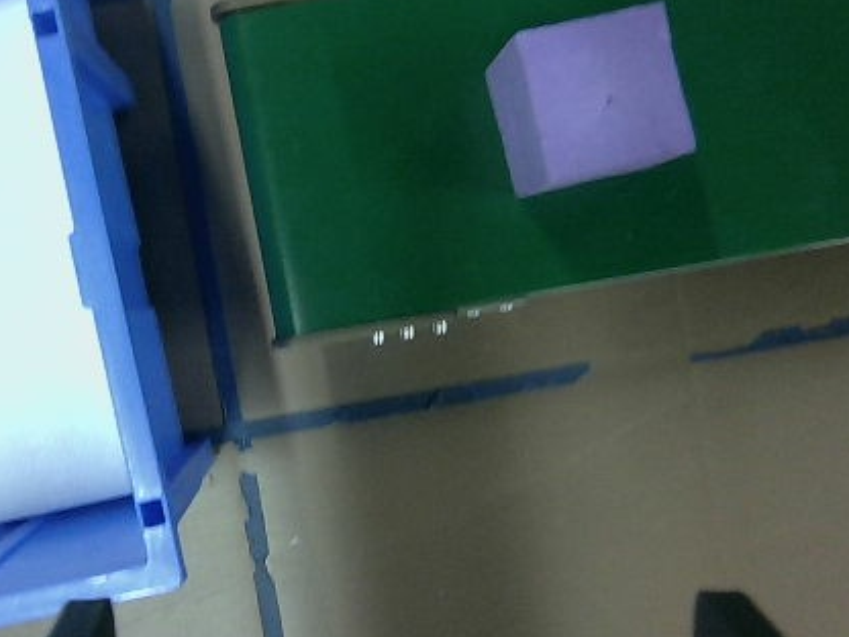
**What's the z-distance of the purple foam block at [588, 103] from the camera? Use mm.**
363 millimeters.

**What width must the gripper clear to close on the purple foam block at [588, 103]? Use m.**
0.073 meters.

